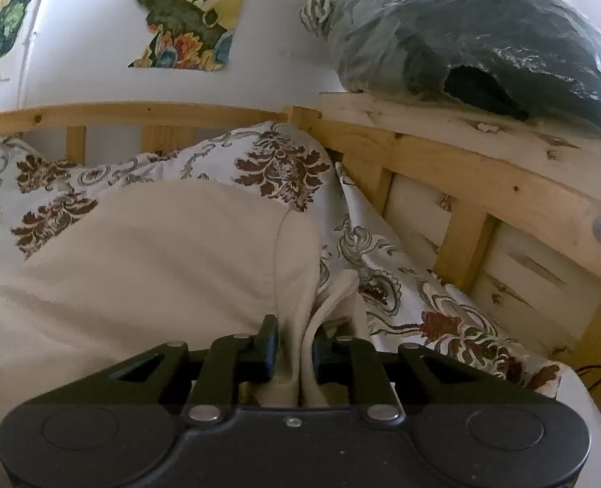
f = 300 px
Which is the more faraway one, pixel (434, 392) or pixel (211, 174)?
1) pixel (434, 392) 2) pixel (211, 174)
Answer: 2) pixel (211, 174)
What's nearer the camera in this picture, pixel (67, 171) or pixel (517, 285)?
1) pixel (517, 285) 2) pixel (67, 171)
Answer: 1) pixel (517, 285)
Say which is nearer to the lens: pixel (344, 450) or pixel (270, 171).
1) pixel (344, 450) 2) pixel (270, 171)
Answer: 1) pixel (344, 450)
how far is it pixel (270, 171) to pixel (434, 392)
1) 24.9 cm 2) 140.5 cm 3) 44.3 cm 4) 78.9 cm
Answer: 3) 44.3 cm
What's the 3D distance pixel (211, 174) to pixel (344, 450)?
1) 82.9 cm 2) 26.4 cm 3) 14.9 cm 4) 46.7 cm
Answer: 4) 46.7 cm
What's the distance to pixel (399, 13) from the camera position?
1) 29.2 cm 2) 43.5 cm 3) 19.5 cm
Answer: 1) 29.2 cm
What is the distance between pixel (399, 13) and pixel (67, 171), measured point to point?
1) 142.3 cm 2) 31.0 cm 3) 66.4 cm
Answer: 3) 66.4 cm
